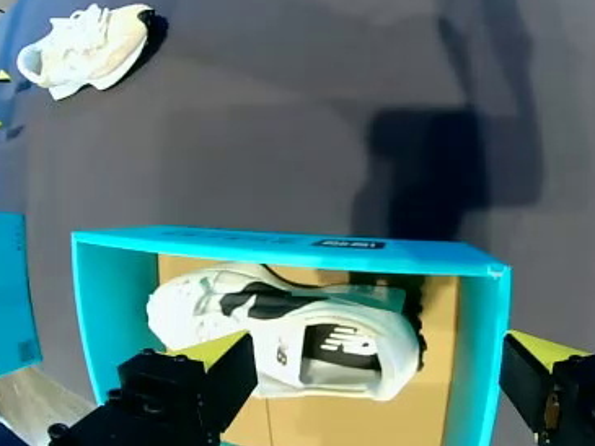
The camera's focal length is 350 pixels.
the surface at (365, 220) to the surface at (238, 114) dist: 18.9 centimeters.
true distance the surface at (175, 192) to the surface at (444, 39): 36.1 centimeters.
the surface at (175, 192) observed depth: 41.1 centimeters.
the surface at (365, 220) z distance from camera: 34.3 centimeters.
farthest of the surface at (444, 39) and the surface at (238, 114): The surface at (238, 114).
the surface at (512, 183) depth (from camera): 29.7 centimeters.
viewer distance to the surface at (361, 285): 33.8 centimeters.
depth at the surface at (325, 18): 35.1 centimeters.
